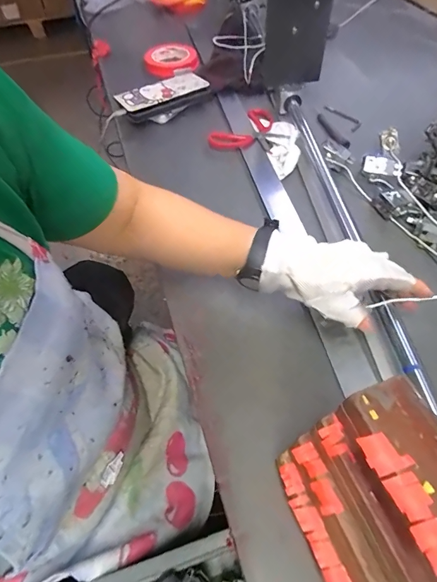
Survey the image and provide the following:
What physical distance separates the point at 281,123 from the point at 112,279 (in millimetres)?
393

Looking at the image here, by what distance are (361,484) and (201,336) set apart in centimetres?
21.8

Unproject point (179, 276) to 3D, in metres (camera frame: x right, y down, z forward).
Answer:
(-0.050, -0.019, 0.456)

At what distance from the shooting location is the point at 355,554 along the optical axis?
0.746 feet

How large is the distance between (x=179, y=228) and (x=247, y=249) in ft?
0.233

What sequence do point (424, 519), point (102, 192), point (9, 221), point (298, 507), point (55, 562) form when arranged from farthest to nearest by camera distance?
1. point (55, 562)
2. point (102, 192)
3. point (298, 507)
4. point (9, 221)
5. point (424, 519)

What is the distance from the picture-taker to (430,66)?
64.5 cm

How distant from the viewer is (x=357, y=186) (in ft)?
1.729

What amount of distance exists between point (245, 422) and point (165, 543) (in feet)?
0.601

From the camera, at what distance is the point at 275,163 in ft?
1.843

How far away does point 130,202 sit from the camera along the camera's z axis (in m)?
0.360

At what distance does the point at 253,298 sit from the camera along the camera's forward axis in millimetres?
419

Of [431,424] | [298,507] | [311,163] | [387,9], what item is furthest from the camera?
[387,9]

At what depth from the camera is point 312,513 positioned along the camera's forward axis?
10.59 inches

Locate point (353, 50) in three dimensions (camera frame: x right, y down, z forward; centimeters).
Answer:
(30.4, -54.0, 79.4)

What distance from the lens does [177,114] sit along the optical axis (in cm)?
62.2

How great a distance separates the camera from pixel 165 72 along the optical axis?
72.8 centimetres

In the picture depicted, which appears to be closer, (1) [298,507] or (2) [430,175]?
(1) [298,507]

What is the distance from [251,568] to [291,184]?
477 mm

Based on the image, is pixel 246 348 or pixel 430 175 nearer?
pixel 246 348

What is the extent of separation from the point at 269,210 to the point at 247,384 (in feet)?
0.827

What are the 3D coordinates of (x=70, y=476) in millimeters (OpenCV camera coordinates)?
(-115, 145, 275)

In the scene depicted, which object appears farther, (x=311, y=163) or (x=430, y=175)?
(x=311, y=163)
